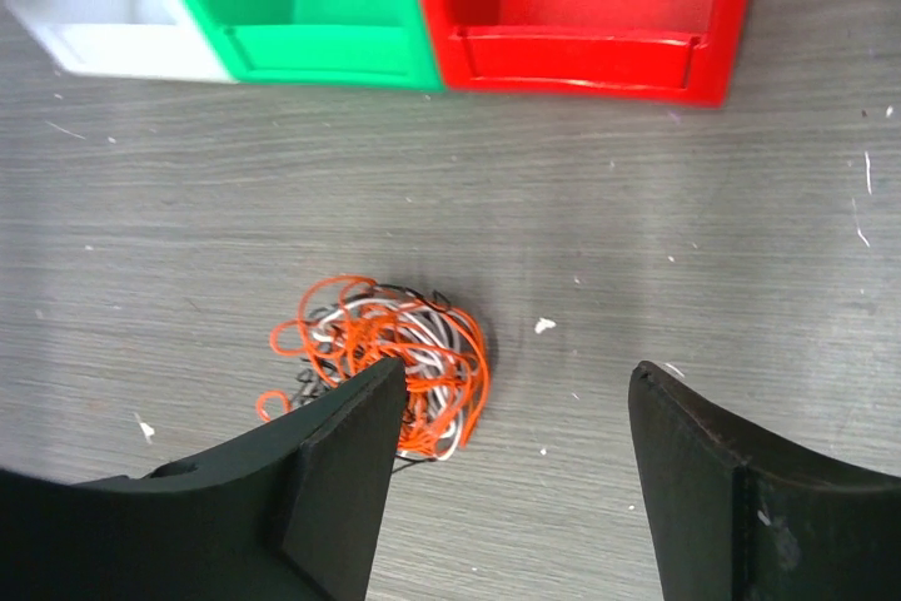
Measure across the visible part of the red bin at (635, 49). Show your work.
True size ≈ 12.0 cm
Edge pixels: (436, 53), (735, 53)
Apparent size = 735 − 436 = 299 px
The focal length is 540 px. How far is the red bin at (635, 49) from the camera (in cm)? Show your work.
Distance = focal length × true size ÷ apparent size = 540 × 12.0 ÷ 299 = 21.7 cm
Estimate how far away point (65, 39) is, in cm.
29.4
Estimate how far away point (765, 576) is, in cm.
6.8
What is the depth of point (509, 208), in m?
0.268
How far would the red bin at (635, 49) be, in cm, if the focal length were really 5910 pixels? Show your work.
Distance = focal length × true size ÷ apparent size = 5910 × 12.0 ÷ 299 = 237.2 cm
